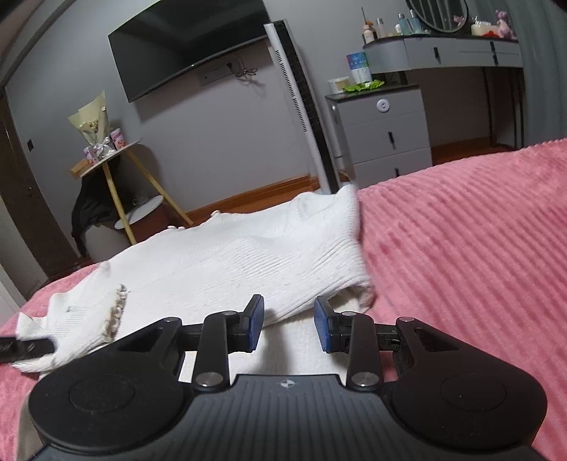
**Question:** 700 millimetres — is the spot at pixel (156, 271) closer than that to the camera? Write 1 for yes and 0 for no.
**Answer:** 1

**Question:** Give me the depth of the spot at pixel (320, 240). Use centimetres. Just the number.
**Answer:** 21.6

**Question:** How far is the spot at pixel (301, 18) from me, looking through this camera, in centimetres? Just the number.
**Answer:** 107.9

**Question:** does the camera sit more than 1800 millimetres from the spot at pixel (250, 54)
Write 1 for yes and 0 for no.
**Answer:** 0

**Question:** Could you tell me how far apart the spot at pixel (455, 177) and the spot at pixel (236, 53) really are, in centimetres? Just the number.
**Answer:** 151.9

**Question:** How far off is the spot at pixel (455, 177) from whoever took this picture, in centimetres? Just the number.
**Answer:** 25.0

